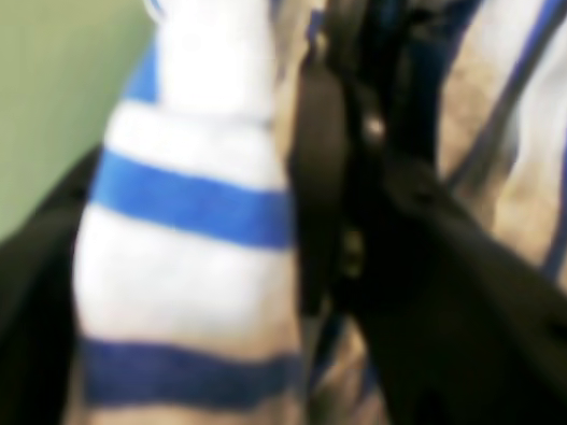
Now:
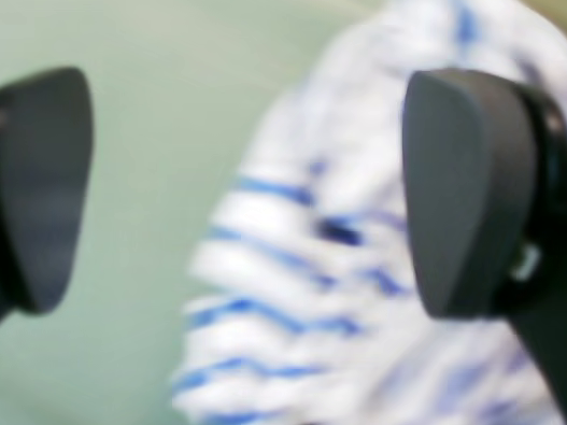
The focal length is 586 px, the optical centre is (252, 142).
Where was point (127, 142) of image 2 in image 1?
out of view
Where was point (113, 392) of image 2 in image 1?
out of view
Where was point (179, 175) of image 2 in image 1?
out of view
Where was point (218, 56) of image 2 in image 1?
out of view
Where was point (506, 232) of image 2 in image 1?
on the gripper
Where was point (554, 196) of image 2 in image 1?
on the gripper
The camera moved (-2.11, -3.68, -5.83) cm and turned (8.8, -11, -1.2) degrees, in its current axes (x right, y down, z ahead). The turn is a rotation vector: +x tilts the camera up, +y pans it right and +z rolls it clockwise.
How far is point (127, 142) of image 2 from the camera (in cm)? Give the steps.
Match in image 1: out of view, so can't triangulate
Depth ≈ 26.3 cm
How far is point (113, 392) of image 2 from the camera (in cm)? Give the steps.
Match in image 1: out of view, so can't triangulate
Depth ≈ 23.6 cm
